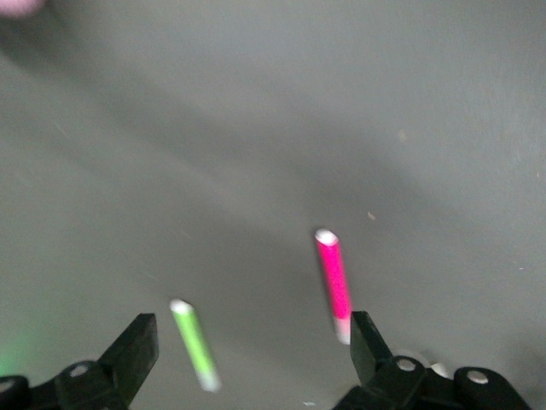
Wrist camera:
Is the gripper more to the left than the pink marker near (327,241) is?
Yes.
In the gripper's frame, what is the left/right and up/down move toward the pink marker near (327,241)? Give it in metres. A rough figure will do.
Right by 0.06 metres / up by 0.02 metres.
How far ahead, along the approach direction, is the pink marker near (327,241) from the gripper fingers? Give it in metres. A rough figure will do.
Approx. 0.13 metres.
